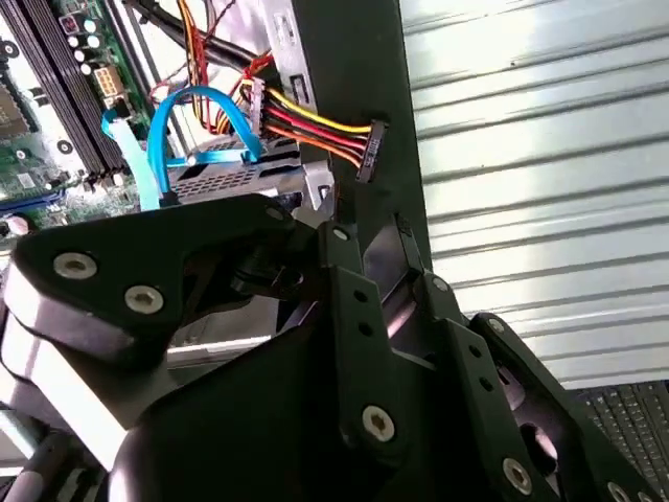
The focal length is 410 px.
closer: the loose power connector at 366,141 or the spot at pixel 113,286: The spot at pixel 113,286
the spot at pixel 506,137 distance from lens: 0.336 m
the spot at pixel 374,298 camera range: 0.095 m
